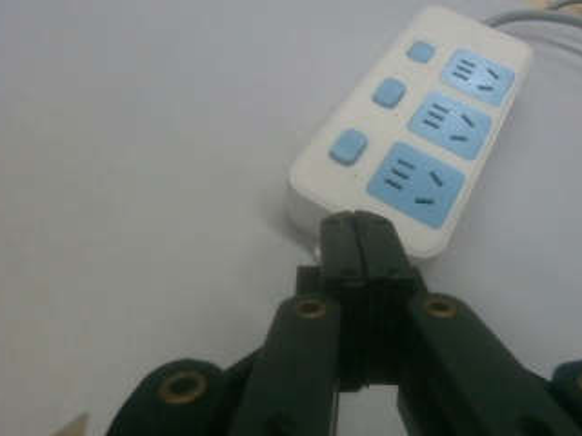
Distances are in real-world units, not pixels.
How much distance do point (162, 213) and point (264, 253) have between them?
50 mm

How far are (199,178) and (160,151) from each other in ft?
0.084

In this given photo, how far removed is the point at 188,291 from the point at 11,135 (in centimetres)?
12.2

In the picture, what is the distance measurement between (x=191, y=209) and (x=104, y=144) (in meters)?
0.059

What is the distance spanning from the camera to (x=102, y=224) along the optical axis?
0.178 m

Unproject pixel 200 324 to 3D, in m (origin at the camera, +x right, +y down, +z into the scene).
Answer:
(-0.035, 0.042, 0.158)

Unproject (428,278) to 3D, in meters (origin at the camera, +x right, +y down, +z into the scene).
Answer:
(0.062, 0.027, 0.174)

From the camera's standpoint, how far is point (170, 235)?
0.582 ft

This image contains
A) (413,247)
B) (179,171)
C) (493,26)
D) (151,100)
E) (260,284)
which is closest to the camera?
(413,247)

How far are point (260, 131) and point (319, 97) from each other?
44 mm

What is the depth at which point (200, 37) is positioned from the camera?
0.247 metres

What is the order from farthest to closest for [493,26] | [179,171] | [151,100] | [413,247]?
[493,26]
[151,100]
[179,171]
[413,247]

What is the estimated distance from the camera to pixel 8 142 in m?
0.197

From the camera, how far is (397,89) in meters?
0.189

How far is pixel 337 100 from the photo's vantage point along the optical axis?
0.228 metres

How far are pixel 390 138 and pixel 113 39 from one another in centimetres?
17.8

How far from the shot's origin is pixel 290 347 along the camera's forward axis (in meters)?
0.063

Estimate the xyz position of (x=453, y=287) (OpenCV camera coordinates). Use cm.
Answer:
(7.3, 3.1, 17.2)

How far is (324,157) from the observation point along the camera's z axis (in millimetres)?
168

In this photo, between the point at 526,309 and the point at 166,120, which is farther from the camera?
the point at 166,120

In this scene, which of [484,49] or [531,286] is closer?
[531,286]

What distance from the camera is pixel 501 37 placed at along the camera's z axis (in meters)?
0.223

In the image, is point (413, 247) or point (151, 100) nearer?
point (413, 247)
